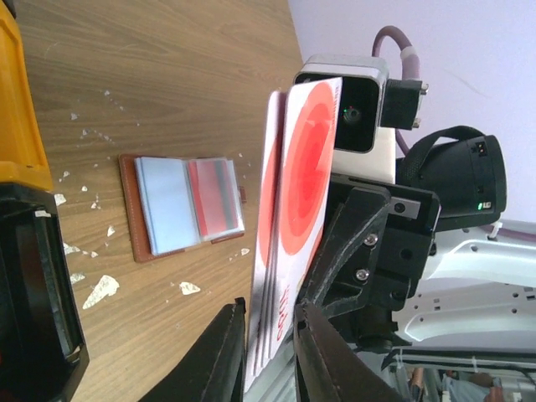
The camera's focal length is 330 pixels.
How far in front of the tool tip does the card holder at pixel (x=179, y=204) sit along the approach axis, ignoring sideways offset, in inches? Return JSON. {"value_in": 9.6}
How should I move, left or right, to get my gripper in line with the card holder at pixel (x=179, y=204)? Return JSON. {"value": "left"}
